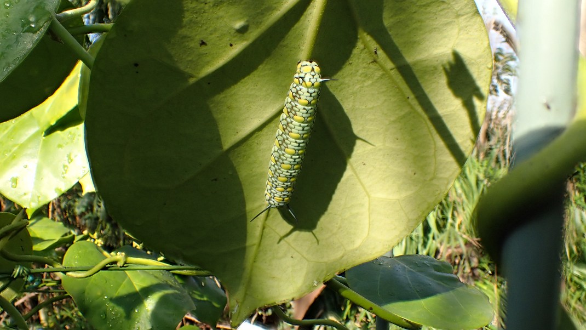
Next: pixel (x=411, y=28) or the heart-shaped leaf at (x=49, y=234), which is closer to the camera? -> pixel (x=411, y=28)
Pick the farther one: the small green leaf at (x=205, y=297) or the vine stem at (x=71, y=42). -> the small green leaf
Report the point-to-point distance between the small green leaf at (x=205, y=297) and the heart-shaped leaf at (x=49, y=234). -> roughly 93mm
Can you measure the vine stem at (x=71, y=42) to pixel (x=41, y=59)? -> roughly 26mm
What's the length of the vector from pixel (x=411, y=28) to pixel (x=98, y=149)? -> roughly 75mm
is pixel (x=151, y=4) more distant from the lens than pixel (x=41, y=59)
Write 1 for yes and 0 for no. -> 0
